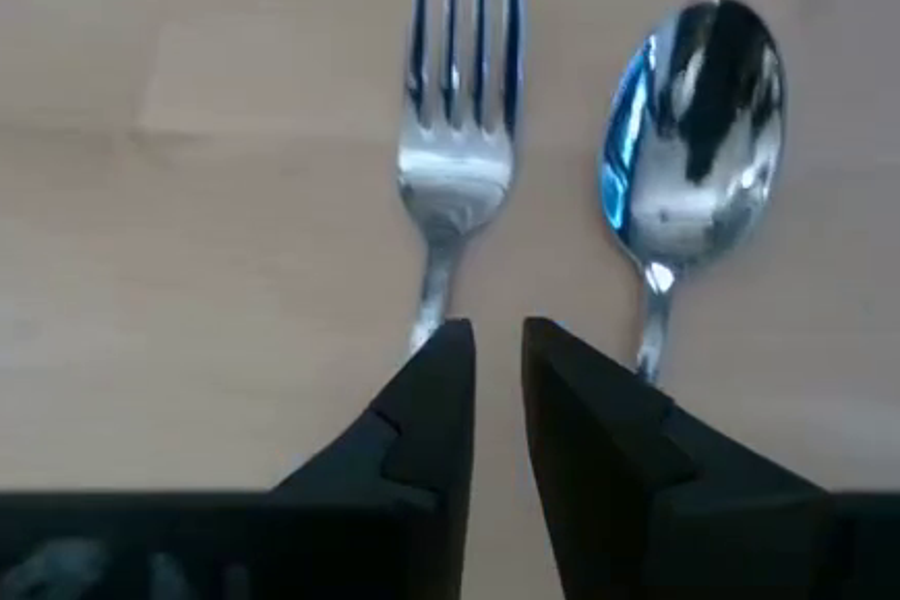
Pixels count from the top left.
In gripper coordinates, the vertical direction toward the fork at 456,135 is up.
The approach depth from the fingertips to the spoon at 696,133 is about 3.8 centimetres.
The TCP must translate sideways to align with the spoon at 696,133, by 4.1 centimetres to the right.
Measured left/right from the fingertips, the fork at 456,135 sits 0.7 centimetres to the left.
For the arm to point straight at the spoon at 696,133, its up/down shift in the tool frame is 2.6 centimetres up.
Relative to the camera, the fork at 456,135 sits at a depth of 15.5 centimetres.
